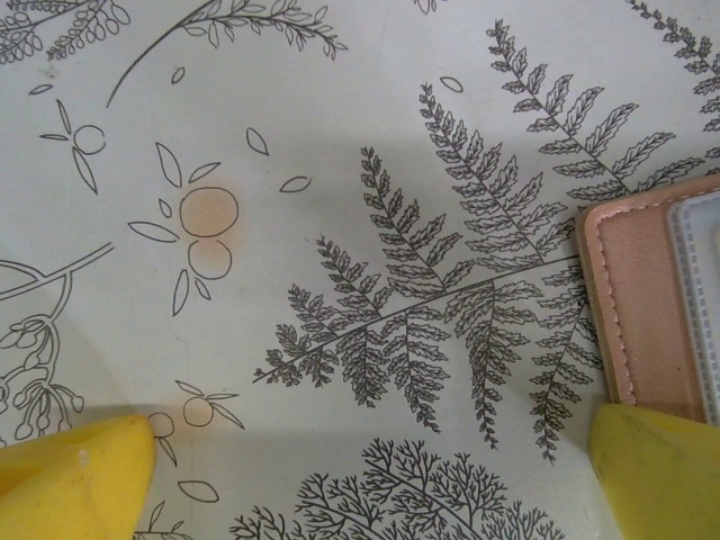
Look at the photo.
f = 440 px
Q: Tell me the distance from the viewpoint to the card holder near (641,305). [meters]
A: 0.088m
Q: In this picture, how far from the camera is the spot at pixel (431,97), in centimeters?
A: 9.2cm
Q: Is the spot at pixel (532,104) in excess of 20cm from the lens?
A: No
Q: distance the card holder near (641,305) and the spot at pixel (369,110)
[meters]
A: 0.069m
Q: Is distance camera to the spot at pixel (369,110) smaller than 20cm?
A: Yes
